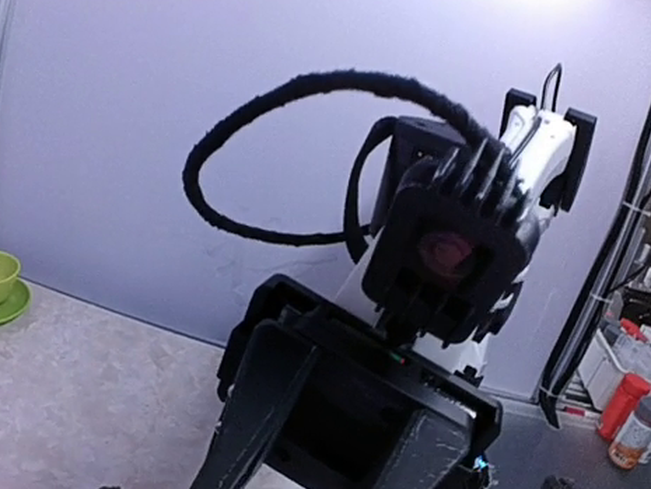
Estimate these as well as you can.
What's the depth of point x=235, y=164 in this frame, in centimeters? 68.8 cm.
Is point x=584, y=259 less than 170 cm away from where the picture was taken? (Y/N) Y.
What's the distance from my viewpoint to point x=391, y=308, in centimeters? 13.7 cm.
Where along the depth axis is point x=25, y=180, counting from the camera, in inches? 28.6 in.
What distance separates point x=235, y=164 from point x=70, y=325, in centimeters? 32.5 cm.
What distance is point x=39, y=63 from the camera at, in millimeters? 667 mm.
